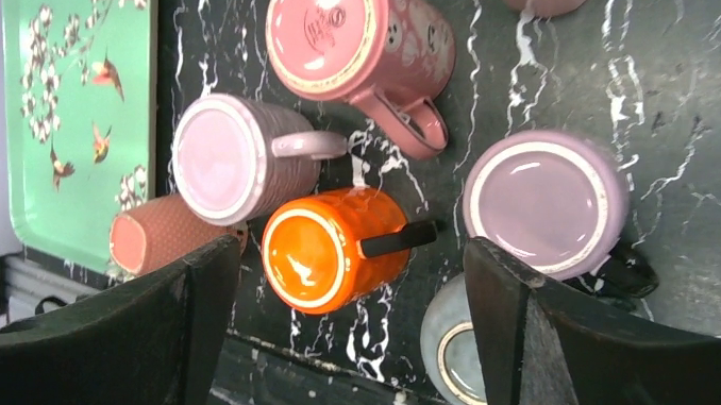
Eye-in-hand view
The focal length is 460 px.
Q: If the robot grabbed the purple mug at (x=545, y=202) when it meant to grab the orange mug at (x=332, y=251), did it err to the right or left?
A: right
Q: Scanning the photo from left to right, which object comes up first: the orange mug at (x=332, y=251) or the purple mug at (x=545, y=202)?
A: the orange mug
